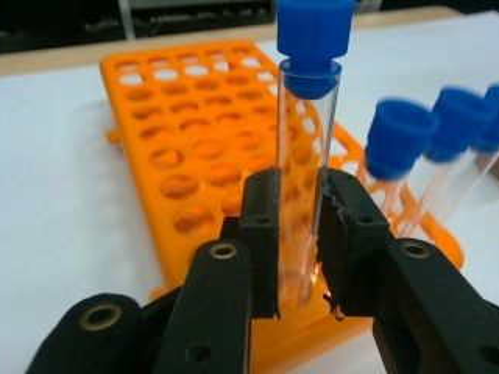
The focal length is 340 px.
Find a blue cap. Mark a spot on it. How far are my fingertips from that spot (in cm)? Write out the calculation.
Where the fingertips would meet: at (295, 210), depth ≈ 11.4 cm
Blue cap: at (406, 125), depth ≈ 8.6 cm
Forward = object depth - fingertip depth = 8.6 - 11.4 = -2.8 cm
Right of the fingertips ≈ 2.6 cm
Down from the fingertips ≈ -2.3 cm
Total distance = √(forward² + right² + down²) = √((-2.8)² + 2.6² + (-2.3)²) = 4.5 cm
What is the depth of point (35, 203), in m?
0.21
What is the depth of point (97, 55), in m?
0.39
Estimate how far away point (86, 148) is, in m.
0.25
